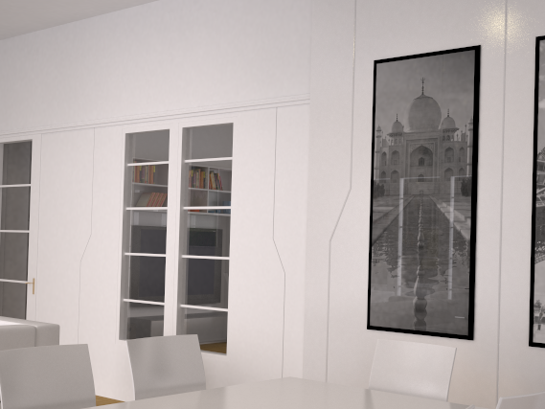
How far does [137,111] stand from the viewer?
24.8 feet

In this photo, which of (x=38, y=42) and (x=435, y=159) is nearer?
(x=435, y=159)

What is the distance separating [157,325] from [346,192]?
2.43m

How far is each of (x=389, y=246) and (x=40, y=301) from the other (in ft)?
14.1

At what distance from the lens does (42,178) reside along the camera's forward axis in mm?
8510

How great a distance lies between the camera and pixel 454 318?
5.11 metres

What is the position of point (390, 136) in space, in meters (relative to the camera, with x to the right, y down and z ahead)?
(0.77, -0.44, 5.50)

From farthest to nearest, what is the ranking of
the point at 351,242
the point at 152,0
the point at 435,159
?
the point at 152,0 > the point at 351,242 > the point at 435,159

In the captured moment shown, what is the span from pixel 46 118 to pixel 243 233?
298 cm

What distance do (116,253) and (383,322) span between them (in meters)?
3.07

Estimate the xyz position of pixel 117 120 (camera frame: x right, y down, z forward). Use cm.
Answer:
(-139, -75, 768)

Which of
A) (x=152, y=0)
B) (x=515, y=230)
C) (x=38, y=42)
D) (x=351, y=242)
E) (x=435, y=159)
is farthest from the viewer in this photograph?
(x=38, y=42)

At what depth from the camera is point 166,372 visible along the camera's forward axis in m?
4.35

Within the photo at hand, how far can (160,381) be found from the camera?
4305 millimetres

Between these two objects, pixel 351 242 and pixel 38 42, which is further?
pixel 38 42

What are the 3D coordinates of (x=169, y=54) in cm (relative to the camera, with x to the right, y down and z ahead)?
(-88, -128, 731)

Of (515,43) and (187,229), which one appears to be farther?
(187,229)

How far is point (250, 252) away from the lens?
6546 mm

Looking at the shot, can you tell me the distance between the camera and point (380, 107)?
557cm

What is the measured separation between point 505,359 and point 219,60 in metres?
3.38

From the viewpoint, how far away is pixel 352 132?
18.8ft

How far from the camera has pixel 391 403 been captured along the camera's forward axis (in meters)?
3.76

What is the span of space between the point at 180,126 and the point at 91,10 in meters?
1.57
